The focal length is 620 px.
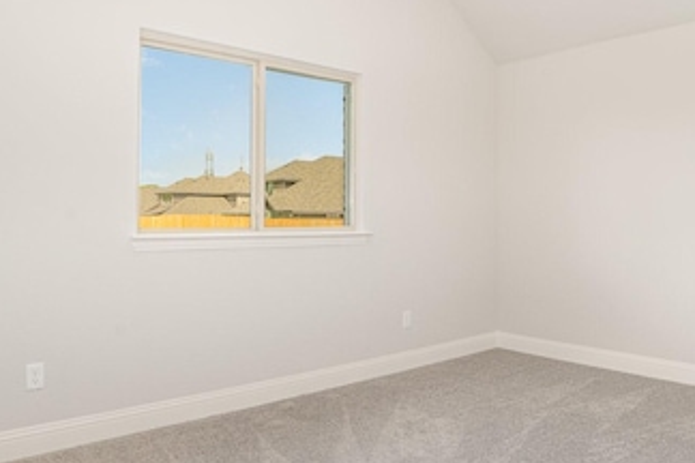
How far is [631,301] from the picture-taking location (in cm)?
413

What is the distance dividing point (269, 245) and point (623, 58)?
2.76 metres

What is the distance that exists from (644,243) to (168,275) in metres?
3.05

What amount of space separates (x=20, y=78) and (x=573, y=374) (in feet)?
11.9

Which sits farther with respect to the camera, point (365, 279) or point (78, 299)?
point (365, 279)

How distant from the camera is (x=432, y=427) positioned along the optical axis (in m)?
3.11

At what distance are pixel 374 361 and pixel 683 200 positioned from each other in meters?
2.29

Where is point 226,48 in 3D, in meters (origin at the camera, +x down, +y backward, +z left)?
(-1.03, -3.49, 0.66)

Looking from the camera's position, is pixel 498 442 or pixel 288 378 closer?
pixel 498 442

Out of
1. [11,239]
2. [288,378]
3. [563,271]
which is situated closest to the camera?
[11,239]

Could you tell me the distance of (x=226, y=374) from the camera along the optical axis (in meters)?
3.48

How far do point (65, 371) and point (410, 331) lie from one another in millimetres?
2236

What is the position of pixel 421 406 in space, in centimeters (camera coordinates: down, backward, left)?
(99, -348, -43)

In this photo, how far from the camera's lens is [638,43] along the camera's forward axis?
4090mm

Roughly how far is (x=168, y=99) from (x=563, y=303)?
10.1ft

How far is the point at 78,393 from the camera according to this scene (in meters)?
3.00

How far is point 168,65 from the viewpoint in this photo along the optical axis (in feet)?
11.1

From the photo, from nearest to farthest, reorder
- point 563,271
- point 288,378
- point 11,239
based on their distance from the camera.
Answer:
point 11,239 < point 288,378 < point 563,271

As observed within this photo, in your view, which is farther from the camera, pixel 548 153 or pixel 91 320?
pixel 548 153

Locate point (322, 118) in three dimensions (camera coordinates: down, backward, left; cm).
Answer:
(-74, -408, 15)

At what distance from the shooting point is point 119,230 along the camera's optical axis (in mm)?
3097

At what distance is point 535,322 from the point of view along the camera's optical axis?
15.5ft

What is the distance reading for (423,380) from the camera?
402 centimetres
